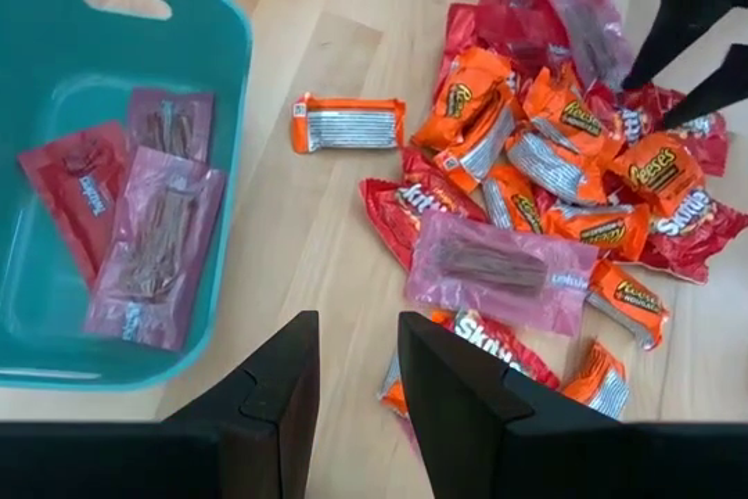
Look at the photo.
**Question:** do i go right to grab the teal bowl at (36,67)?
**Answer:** No.

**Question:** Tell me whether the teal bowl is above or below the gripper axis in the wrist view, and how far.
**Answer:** 6.9 cm up.

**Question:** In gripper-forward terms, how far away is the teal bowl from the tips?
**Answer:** ~18.8 cm.

